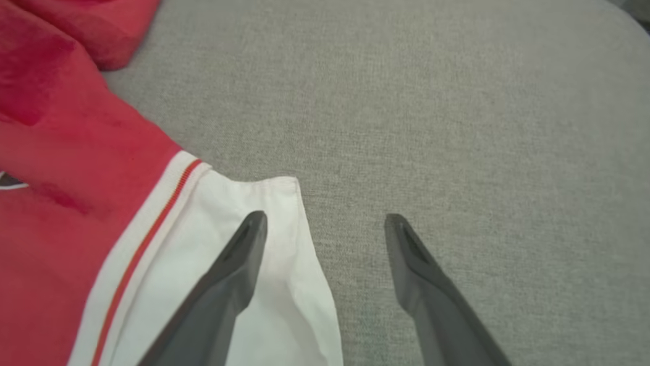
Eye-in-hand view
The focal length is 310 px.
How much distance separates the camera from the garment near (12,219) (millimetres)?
The camera is 138 millimetres from the garment near (12,219).
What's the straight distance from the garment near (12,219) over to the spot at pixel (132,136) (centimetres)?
~7.0 centimetres
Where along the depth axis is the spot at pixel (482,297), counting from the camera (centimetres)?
Close to 14.4 centimetres.
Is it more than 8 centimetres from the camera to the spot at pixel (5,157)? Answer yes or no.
yes
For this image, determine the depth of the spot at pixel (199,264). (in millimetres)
It's roughly 136 millimetres from the lens.
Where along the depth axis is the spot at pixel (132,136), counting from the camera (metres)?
0.159 metres from the camera.
